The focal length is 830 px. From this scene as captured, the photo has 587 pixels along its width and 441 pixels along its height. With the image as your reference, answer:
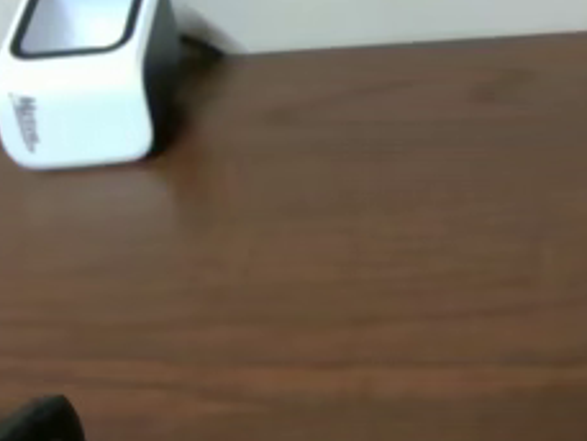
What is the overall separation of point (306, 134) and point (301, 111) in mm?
33

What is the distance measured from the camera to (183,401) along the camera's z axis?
1.137 ft

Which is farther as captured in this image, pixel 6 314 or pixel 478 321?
pixel 6 314

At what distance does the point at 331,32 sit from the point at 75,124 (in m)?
0.197

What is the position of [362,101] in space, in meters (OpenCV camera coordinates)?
(0.045, -0.077, 0.534)

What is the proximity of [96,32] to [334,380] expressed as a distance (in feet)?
0.937

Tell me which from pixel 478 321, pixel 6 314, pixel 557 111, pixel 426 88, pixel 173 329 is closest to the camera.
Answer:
pixel 478 321

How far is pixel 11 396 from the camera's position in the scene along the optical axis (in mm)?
371

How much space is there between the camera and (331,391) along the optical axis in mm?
331

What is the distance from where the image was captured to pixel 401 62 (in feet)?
1.867

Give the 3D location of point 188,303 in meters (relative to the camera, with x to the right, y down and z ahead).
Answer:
(-0.044, 0.036, 0.396)

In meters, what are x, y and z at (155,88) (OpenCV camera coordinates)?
(-0.079, -0.080, 0.522)

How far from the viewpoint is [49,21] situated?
1.749 ft

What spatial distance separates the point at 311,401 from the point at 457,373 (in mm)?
57

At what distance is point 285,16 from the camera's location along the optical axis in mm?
607

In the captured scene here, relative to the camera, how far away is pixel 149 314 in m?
0.396

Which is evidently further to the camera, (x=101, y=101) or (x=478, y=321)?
(x=101, y=101)

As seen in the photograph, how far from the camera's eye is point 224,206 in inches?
18.06

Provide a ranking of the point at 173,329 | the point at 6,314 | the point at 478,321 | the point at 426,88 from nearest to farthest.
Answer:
the point at 478,321
the point at 173,329
the point at 6,314
the point at 426,88

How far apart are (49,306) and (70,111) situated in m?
0.131

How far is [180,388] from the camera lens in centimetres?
35.2
